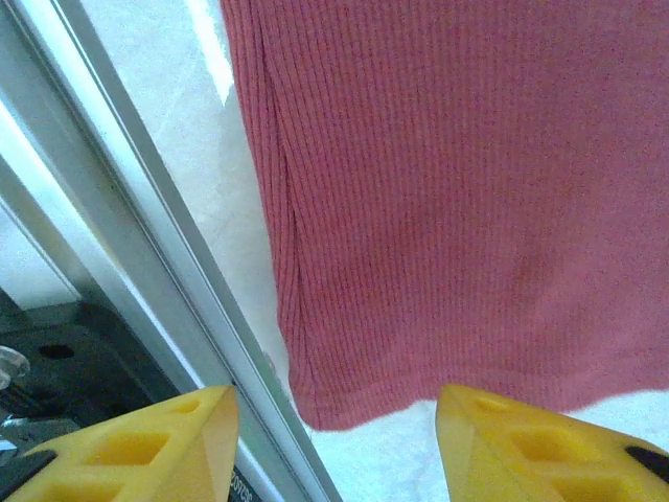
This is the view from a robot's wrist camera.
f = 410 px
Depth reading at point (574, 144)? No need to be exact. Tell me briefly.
Somewhere near 3 inches.
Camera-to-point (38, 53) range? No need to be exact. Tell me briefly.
Close to 3 inches.
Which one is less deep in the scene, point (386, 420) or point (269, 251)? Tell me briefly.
Pretty sure it's point (269, 251).
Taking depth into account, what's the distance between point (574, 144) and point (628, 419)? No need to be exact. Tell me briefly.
Estimated: 4 inches.
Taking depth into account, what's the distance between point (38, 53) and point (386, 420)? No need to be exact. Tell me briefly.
Best guess: 6 inches.
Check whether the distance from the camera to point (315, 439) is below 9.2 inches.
Yep
